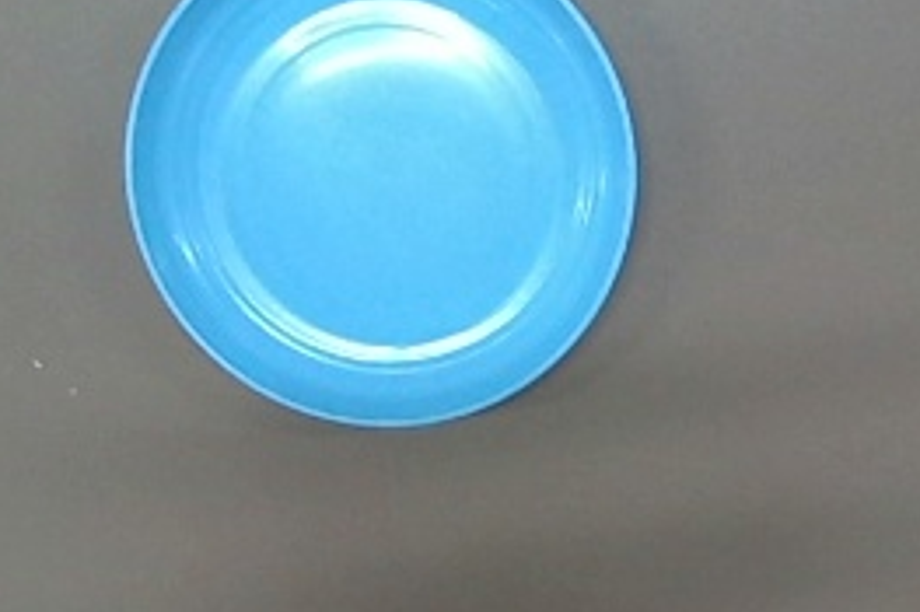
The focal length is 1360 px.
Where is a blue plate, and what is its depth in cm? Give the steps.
Position in the image: (386, 169)
Edges: (127, 171), (638, 171)
Apparent span = 638 - 127 = 511 px
Physical span: about 19.9 cm
Distance = focal length * physical span / apparent span = 1360 * 19.9 / 511 = 53.0 cm
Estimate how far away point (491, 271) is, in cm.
55.2
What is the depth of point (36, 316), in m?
0.560
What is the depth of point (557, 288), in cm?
54.8
